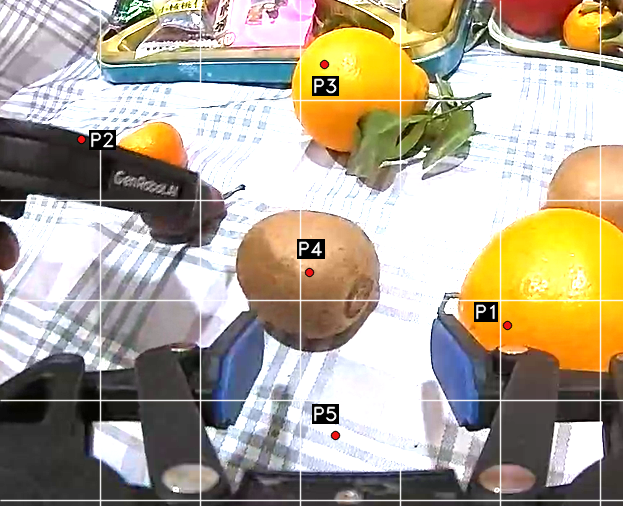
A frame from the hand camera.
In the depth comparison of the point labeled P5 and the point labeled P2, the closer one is the point labeled P2.
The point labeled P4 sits 20.3 cm from the camera.
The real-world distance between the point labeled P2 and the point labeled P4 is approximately 9.7 cm.
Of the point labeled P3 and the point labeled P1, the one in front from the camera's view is the point labeled P1.
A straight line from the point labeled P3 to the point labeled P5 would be 17.7 cm long.
